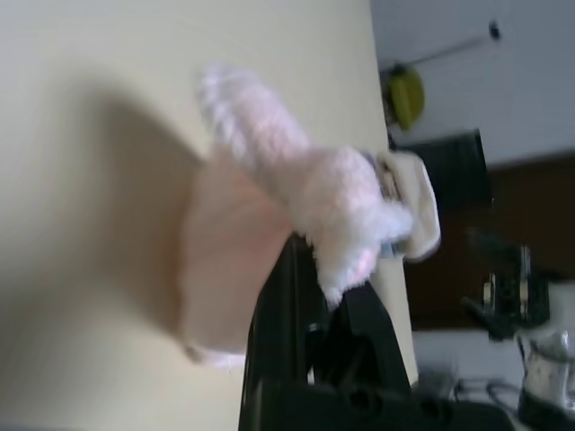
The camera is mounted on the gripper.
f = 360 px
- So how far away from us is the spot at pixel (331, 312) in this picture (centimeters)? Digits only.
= 9.3
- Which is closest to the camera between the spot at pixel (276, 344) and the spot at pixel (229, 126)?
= spot at pixel (276, 344)
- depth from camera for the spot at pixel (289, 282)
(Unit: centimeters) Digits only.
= 9.5
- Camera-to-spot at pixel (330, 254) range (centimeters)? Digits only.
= 10.0
